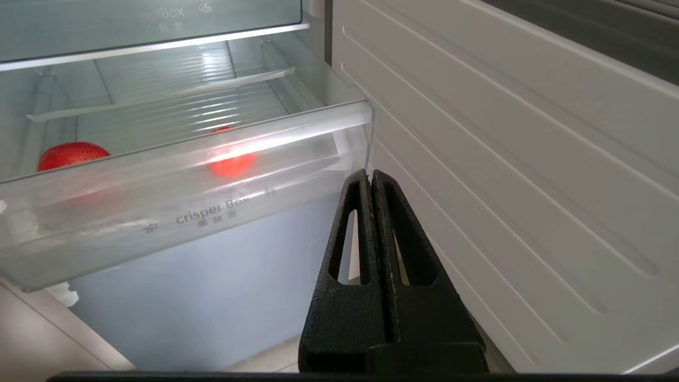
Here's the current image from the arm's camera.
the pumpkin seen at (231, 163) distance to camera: 45 cm
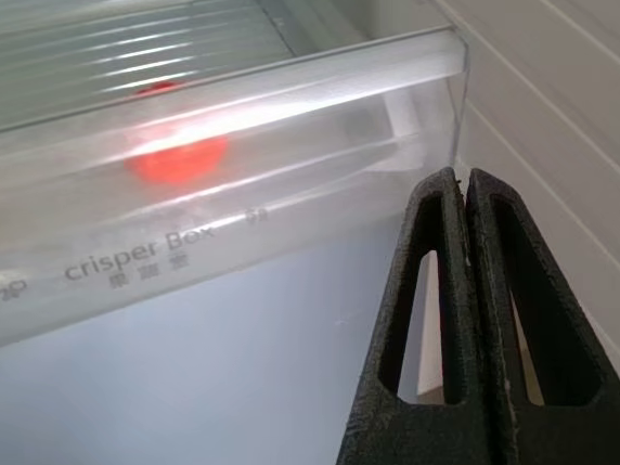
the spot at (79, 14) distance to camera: 68 cm
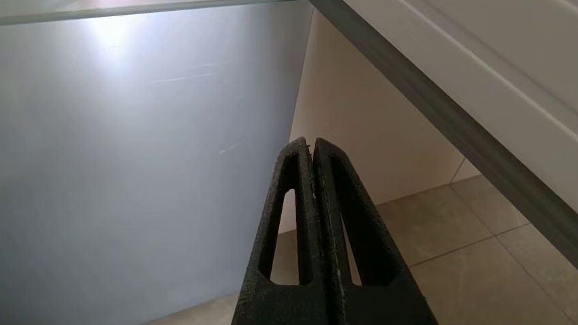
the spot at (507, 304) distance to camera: 117 cm
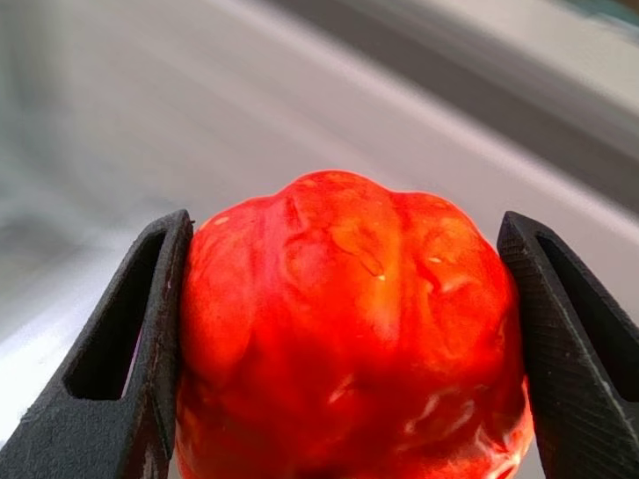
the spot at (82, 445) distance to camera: 7 cm
